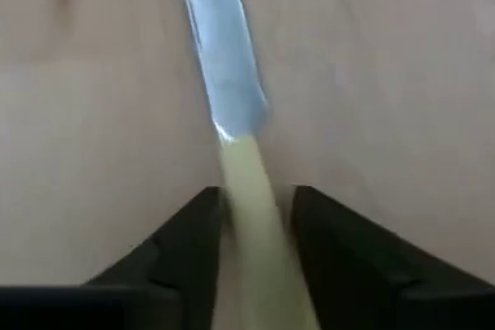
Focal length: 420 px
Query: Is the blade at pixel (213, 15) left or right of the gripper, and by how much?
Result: left by 1.1 centimetres
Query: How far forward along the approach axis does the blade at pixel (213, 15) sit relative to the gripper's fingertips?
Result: about 0.6 centimetres
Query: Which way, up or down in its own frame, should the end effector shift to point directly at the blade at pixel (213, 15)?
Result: up
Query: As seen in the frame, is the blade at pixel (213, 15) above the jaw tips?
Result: yes
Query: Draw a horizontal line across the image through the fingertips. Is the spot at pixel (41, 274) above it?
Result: no
